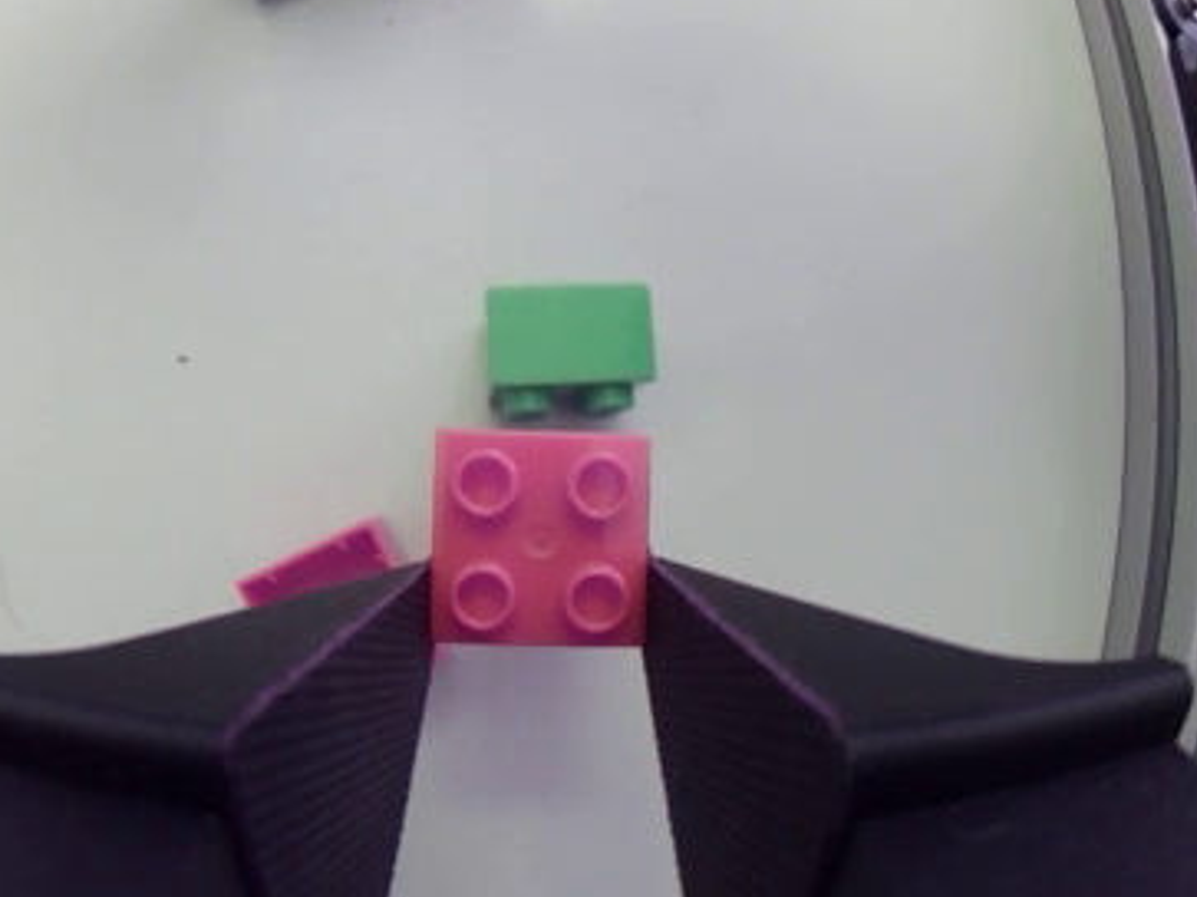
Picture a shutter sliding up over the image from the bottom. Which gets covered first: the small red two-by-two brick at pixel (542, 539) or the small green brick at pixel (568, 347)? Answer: the small red two-by-two brick
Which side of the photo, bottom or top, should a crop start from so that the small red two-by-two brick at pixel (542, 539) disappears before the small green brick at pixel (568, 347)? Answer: bottom
